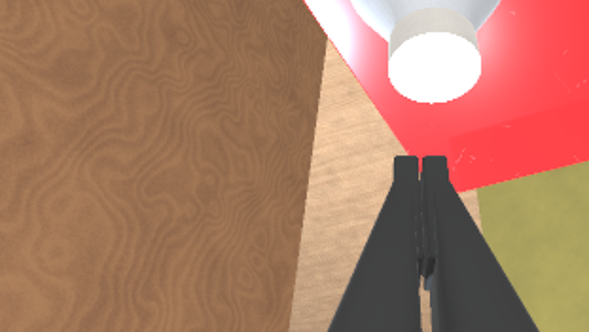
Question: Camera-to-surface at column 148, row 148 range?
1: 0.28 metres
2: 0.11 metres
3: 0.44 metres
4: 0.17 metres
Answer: 3

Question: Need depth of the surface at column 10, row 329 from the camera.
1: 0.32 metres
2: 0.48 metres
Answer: 1

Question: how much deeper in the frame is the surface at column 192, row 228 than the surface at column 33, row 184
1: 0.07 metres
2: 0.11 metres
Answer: 2

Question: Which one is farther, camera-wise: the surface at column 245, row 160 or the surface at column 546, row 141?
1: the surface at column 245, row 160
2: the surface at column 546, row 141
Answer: 1

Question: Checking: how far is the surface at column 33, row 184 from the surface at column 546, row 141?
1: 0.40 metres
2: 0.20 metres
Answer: 1

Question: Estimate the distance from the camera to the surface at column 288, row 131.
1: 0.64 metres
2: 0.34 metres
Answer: 1

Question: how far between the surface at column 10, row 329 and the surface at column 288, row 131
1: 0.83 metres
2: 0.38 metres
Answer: 2

